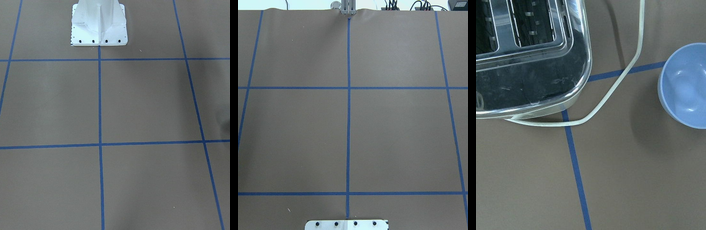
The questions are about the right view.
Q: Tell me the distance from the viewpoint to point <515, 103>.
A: The camera is 8.0 in from point <515, 103>.
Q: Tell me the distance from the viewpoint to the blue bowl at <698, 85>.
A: The camera is 16.0 in from the blue bowl at <698, 85>.
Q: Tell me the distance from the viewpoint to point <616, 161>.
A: The camera is 15.4 in from point <616, 161>.
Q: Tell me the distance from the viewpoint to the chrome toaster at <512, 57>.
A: The camera is 7.9 in from the chrome toaster at <512, 57>.
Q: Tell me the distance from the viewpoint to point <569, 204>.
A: The camera is 14.9 in from point <569, 204>.
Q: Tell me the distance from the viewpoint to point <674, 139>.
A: The camera is 15.9 in from point <674, 139>.
